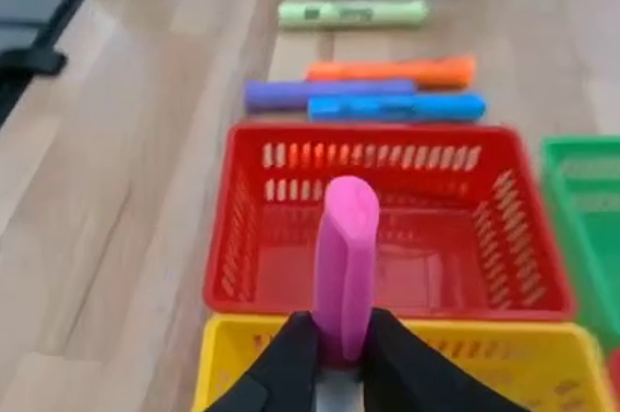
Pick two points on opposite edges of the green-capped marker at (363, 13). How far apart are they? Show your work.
Actual size ≈ 11.8 cm
Edge pixels: (279, 15), (428, 12)
Size in the image = sqrt((428 - 279)^2 + (15 - 12)^2) = 149 px
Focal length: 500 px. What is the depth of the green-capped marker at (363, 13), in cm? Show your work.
Distance = focal length * actual size / size in the image = 500 * 11.8 / 149 = 39.6 cm
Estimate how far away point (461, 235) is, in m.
0.285
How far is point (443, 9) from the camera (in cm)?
41.4
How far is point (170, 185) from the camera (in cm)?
31.5
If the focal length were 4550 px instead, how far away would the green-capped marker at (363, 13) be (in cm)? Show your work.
Distance = focal length * actual size / size in the image = 4550 * 11.8 / 149 = 360.3 cm
